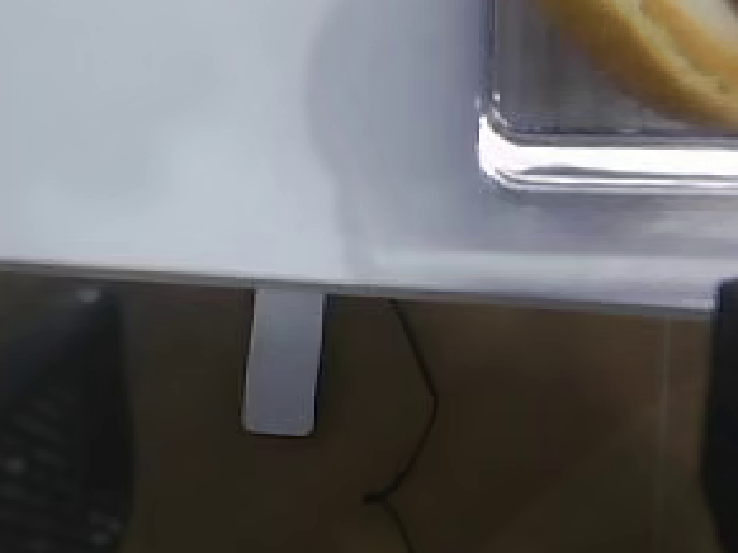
depth of the point at x=211, y=138
In mm, please. Tell me briefly. Answer: The camera is 314 mm from the point at x=211, y=138.
Is the point at x=115, y=267 less than 400 mm away from where the picture was taken? Yes or no? Answer: yes
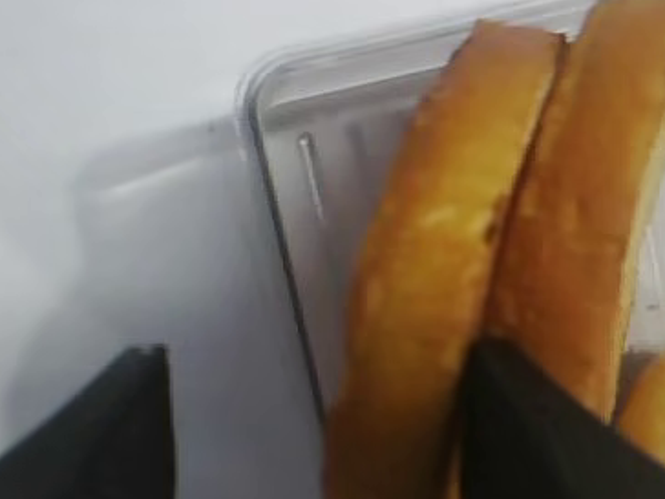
depth of the point at x=622, y=178
In mm, please. Tell me briefly. Answer: The camera is 123 mm from the point at x=622, y=178.
Is the point at x=430, y=273 less than 60 mm away from where the picture was taken? Yes or no? Answer: no
